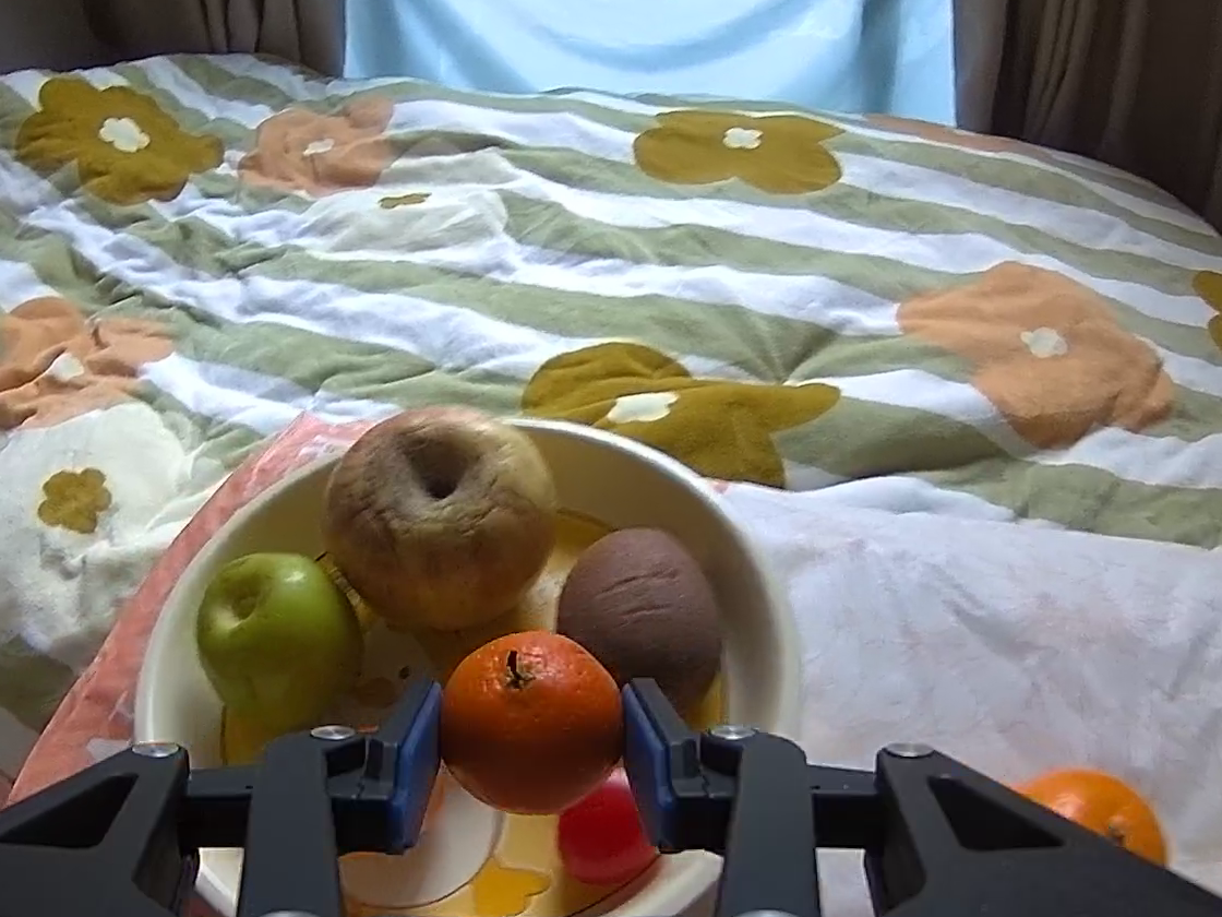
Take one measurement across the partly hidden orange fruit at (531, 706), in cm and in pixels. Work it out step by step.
Physical size ≈ 3.3 cm
Endpoints: (531, 631), (531, 813)
Size in the image = 813 - 631 = 182 px
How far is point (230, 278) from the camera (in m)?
0.870
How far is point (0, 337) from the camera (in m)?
0.759
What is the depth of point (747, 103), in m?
1.043
